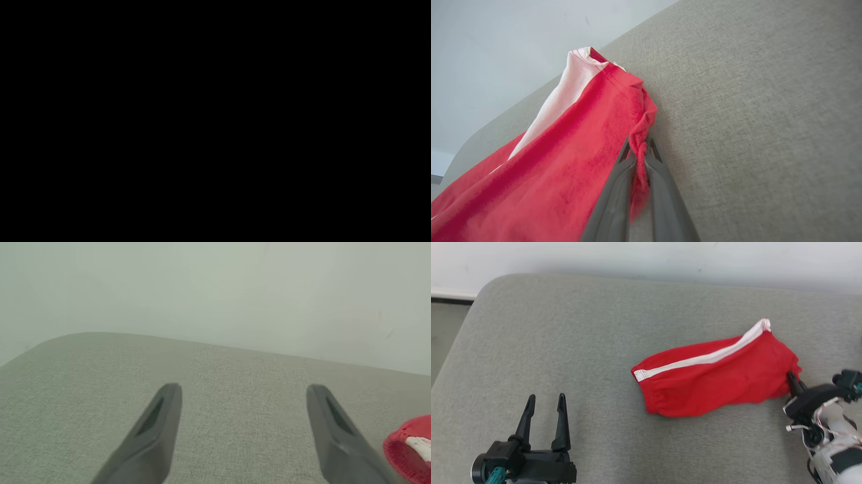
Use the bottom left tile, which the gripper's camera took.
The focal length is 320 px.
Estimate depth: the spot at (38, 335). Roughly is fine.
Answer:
Around 71 cm
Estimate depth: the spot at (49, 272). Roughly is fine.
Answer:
Around 64 cm
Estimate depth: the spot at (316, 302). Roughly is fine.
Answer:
Around 58 cm
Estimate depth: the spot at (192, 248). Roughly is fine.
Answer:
Around 57 cm
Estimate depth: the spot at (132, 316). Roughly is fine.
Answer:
Around 66 cm
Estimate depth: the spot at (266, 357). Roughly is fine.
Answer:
Around 43 cm
